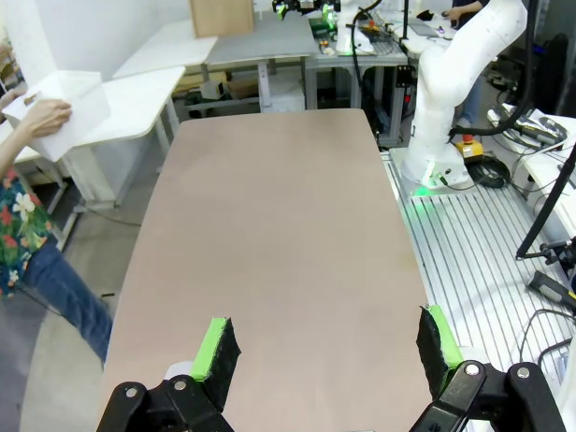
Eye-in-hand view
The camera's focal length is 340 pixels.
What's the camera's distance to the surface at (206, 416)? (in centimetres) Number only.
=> 7.9
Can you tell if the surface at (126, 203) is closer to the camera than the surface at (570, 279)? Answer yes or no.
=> no
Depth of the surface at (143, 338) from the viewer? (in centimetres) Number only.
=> 55.4
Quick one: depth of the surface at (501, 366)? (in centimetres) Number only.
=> 57.7
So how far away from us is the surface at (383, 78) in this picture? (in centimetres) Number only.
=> 234.9
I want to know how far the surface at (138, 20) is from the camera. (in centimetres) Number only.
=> 235.3
